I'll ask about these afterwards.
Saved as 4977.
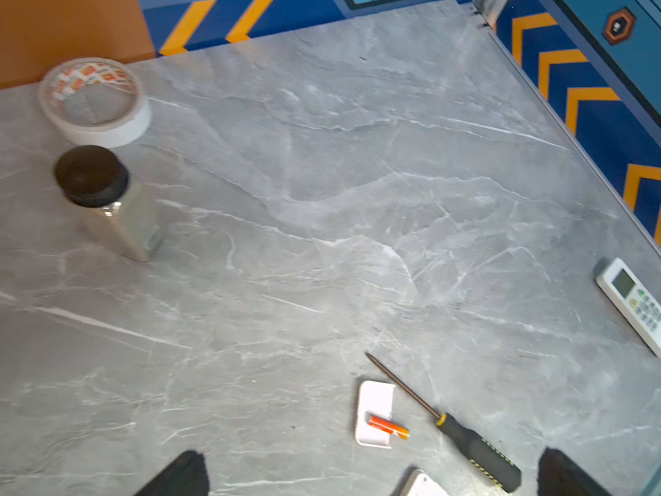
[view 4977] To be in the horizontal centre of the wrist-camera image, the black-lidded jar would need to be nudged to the right.
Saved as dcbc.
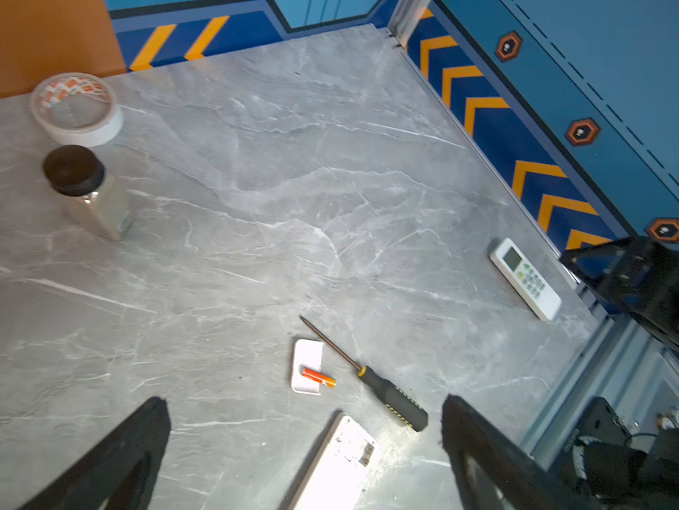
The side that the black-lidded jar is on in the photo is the left.
